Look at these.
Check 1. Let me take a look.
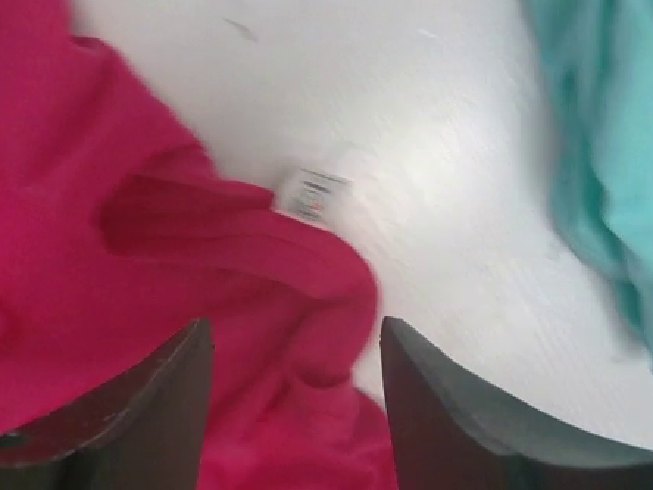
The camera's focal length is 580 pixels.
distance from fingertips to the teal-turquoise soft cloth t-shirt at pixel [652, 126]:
164 millimetres.
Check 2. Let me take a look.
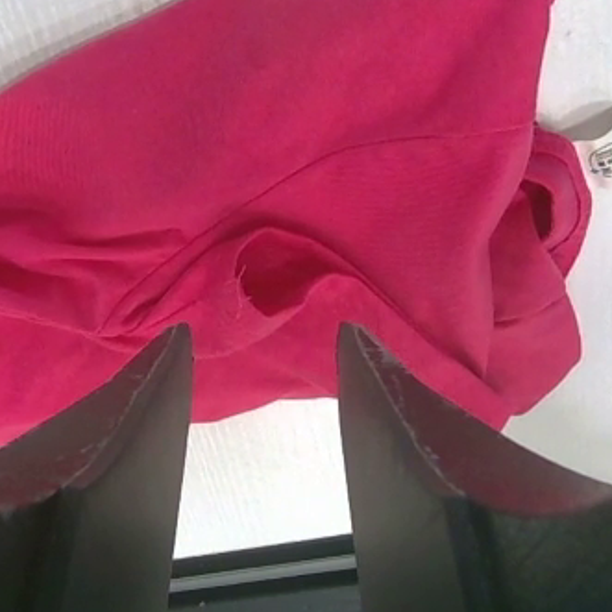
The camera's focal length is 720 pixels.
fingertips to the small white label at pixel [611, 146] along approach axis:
119 millimetres.
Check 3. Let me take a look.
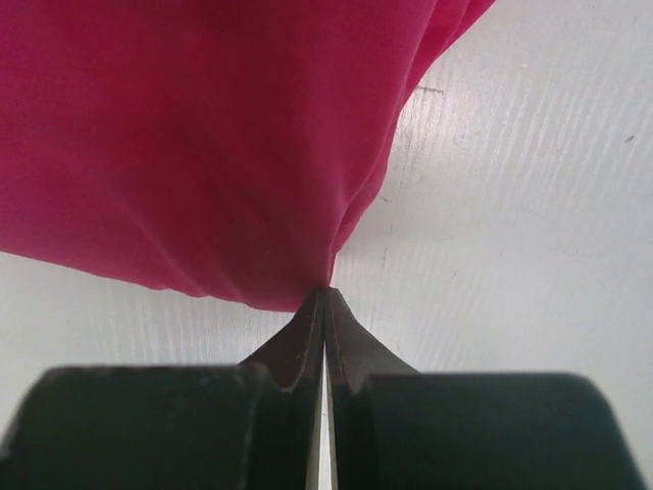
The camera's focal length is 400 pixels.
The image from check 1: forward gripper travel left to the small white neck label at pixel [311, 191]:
113 millimetres.
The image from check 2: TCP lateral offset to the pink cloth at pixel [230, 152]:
Left 12 millimetres.
